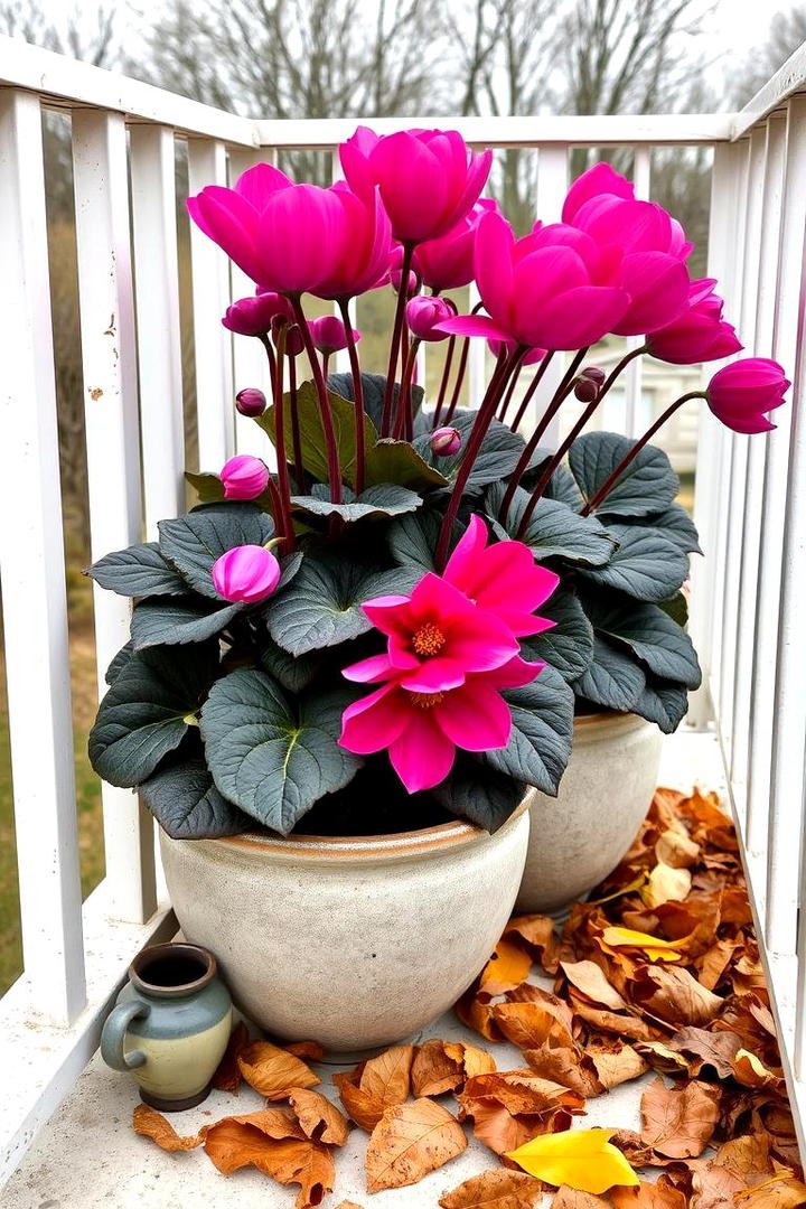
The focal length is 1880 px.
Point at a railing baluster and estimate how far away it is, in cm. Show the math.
Location: (109, 449)
Opposite edges: (91, 110), (133, 920)
Apparent size = sqrt((133 - 91)**2 + (920 - 110)**2) = 811 px
True size ~ 75.7 cm
Depth = focal length * true size / apparent size = 1880 * 75.7 / 811 = 175.5 cm
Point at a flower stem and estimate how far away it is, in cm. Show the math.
Location: (476, 443)
Opposite edges: (438, 570), (519, 345)
Apparent size = sqrt((519 - 438)**2 + (570 - 345)**2) = 239 px
True size ~ 20.8 cm
Depth = focal length * true size / apparent size = 1880 * 20.8 / 239 = 163.6 cm
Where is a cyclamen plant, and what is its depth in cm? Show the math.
Location: (419, 511)
Opposite edges: (263, 825), (597, 167)
Apparent size = sqrt((597 - 263)**2 + (825 - 167)**2) = 738 px
True size ~ 64.7 cm
Depth = focal length * true size / apparent size = 1880 * 64.7 / 738 = 164.8 cm
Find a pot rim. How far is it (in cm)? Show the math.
Location: (366, 844)
Opposite edges: (167, 836), (522, 815)
Apparent size = sqrt((522 - 167)**2 + (836 - 815)**2) = 356 px
True size ~ 30.1 cm
Depth = focal length * true size / apparent size = 1880 * 30.1 / 356 = 159.0 cm
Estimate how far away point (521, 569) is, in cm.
156.1
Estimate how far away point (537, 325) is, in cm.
150.4
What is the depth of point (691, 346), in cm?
166.9
